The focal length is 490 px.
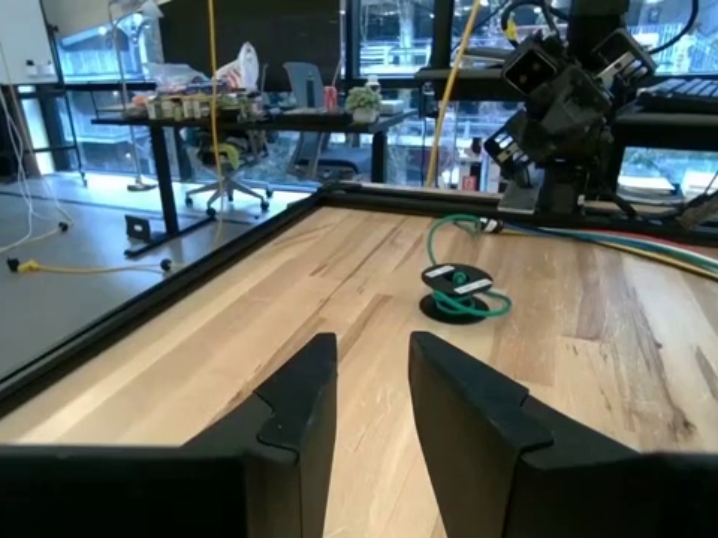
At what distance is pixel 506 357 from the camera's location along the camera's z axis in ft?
1.36

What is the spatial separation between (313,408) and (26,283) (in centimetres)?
297.9

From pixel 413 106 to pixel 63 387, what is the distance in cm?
244.0

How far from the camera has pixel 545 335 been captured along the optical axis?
44.9cm

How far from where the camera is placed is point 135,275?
2563 mm

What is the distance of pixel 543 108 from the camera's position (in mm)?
539

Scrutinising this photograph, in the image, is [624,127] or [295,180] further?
[295,180]

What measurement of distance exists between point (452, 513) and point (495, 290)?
0.47m

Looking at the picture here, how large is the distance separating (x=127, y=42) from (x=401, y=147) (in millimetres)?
2677

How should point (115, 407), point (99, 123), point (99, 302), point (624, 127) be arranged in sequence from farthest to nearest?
point (99, 123) > point (99, 302) > point (624, 127) > point (115, 407)

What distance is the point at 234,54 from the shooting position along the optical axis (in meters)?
3.52

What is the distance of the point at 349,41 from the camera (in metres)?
3.29

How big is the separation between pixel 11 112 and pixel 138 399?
499.1cm

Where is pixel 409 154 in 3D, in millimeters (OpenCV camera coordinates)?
(299, -699, 3001)

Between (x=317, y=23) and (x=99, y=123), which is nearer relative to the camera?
(x=99, y=123)

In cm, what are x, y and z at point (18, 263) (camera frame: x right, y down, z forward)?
(-197.6, -3.1, 264.5)

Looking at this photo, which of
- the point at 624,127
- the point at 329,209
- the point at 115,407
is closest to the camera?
the point at 115,407

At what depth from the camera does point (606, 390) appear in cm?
37.5

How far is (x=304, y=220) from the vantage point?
0.75 metres

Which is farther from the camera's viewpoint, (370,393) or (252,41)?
(252,41)

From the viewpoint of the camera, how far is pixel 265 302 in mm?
500

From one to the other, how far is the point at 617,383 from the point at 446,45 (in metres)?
1.00

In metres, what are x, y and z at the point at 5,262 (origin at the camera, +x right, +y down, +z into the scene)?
(-2.107, -0.040, 2.705)
